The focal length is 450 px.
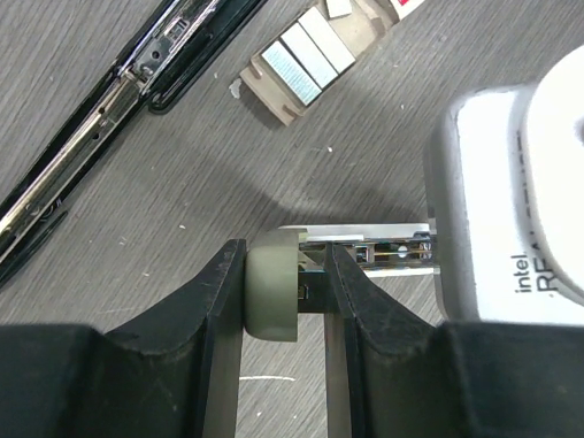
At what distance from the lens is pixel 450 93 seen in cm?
26.4

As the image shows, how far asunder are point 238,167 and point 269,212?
3.1cm

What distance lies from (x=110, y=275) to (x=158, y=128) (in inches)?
3.44

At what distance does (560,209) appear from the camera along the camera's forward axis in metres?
0.061

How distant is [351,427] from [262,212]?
19.5cm

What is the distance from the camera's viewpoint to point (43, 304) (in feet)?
0.828

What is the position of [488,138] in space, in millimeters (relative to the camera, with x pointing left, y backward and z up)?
(-29, -66, 12)

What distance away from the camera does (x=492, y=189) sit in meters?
0.066

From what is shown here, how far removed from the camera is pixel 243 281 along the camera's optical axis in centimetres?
12.4

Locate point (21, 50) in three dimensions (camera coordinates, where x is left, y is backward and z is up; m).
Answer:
(0.139, -0.225, 0.087)

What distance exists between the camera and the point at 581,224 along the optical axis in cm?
6.1

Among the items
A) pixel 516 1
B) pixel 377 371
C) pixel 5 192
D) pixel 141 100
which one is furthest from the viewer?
pixel 516 1

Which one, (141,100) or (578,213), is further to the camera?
(141,100)

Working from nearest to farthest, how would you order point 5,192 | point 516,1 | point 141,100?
point 141,100, point 5,192, point 516,1

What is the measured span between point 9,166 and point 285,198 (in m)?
0.149

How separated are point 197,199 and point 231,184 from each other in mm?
21

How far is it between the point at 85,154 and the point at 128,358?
0.199 metres

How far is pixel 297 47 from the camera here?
0.779ft

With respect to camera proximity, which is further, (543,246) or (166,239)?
(166,239)

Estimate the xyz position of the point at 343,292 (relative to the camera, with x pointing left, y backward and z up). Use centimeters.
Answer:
(-1.1, -9.9, -1.6)

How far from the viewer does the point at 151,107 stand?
0.232m

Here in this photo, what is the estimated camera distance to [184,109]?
243mm

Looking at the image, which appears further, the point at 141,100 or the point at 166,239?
the point at 166,239
